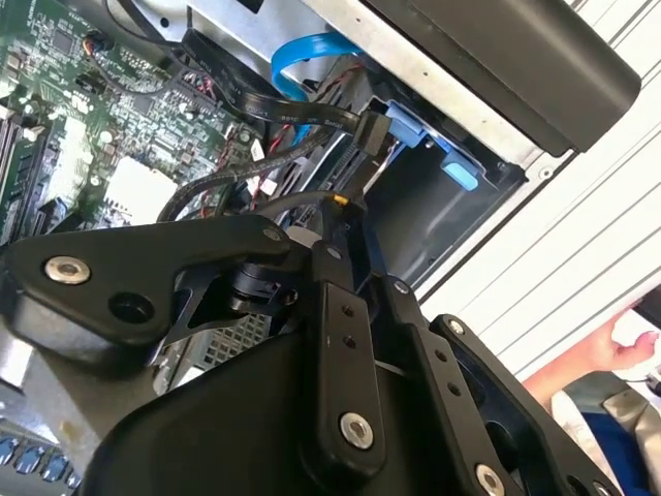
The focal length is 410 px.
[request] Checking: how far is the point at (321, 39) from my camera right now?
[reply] About 142 mm.
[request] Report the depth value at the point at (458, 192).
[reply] It's about 209 mm away.
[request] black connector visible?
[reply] yep
